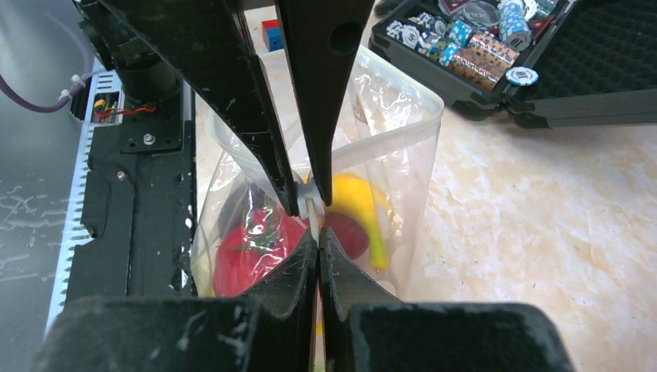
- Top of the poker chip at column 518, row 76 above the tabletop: 6.5 centimetres.
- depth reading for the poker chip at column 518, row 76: 45.5 centimetres.
